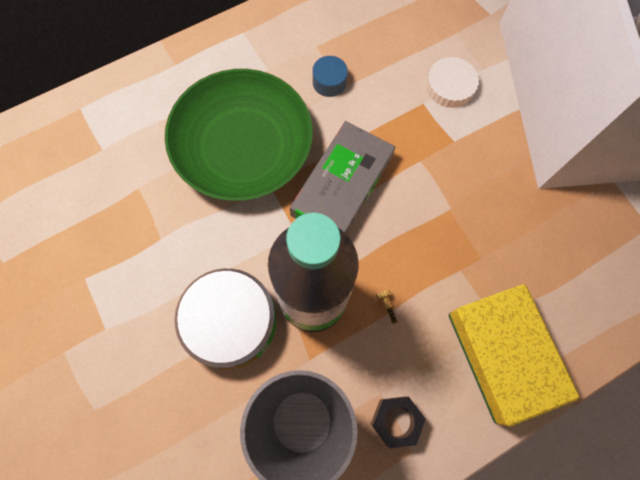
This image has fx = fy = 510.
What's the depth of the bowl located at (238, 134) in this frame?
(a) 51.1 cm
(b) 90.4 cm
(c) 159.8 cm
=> a
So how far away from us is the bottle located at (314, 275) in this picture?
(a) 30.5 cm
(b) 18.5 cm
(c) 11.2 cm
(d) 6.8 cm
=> a
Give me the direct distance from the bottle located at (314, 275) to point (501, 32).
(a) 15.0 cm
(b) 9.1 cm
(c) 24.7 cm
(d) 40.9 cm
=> d
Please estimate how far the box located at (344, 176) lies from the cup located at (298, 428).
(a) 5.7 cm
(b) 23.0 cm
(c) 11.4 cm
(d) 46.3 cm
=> b
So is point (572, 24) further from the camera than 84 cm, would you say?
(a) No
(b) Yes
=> a
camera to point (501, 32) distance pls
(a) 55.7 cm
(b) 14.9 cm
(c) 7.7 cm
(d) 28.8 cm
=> a
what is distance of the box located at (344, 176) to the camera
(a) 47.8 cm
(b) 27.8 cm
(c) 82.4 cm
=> a
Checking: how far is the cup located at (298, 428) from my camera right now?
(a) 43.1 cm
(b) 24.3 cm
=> a
